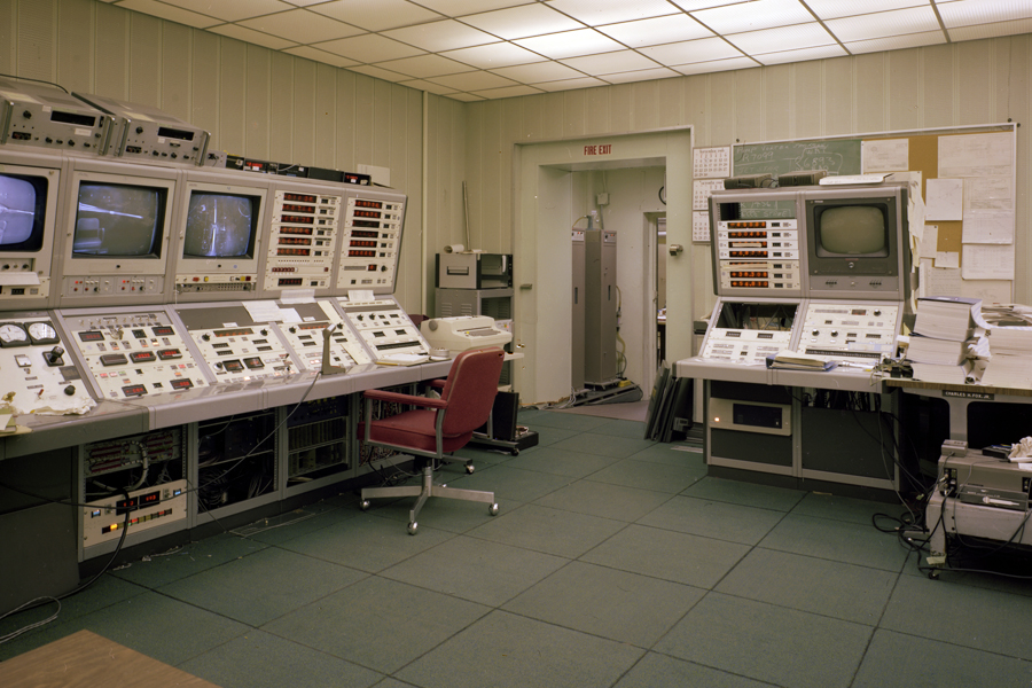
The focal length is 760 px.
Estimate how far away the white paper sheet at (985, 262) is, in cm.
491.8
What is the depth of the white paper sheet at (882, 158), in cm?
516.8
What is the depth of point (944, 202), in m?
5.00
